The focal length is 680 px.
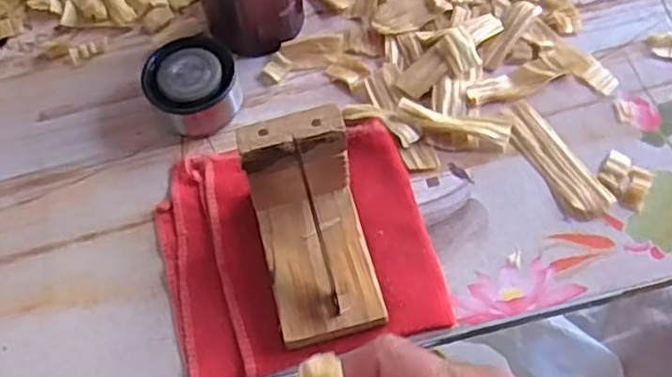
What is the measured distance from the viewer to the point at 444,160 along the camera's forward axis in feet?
1.50

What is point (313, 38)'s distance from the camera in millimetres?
511

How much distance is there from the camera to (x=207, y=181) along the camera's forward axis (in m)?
0.45

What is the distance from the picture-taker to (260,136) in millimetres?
374

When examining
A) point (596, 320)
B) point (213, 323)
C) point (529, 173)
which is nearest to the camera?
point (213, 323)

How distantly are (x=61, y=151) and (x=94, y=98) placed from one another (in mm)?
50

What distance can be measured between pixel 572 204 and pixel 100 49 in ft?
1.22

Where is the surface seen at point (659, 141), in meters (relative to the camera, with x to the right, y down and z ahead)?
(0.218, -0.031, 0.460)

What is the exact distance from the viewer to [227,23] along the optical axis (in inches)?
19.70

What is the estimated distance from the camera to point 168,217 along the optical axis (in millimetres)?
447

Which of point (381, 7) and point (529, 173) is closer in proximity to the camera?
point (529, 173)

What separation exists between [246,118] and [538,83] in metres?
0.21

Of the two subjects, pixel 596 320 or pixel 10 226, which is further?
pixel 596 320

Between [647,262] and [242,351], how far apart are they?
249 mm

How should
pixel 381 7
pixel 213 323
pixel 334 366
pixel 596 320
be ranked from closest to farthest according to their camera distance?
pixel 334 366 < pixel 213 323 < pixel 381 7 < pixel 596 320

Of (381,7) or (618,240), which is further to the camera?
(381,7)

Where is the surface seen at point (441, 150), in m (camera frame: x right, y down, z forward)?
(0.071, -0.026, 0.461)

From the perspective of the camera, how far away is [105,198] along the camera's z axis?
0.46m

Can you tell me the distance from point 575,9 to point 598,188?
6.27 inches

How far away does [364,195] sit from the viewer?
0.43m

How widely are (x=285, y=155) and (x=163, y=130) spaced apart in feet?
0.48

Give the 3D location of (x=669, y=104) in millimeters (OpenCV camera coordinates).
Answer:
(232, -59, 474)

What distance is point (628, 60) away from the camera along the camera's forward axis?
49.3 cm
